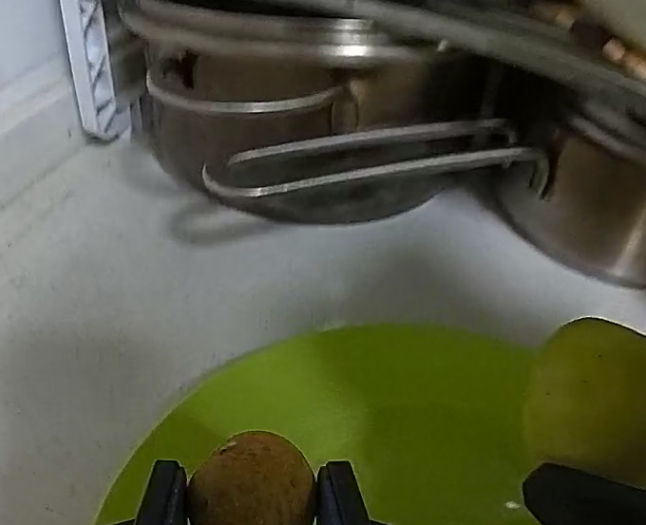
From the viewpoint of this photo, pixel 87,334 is 24 centimeters away.
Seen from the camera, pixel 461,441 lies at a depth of 21 centimeters.
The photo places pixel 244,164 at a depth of 22 centimeters.
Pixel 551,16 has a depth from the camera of 22 centimeters.
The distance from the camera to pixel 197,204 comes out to 32 centimeters.
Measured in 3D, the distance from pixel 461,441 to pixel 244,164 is 13 centimeters.
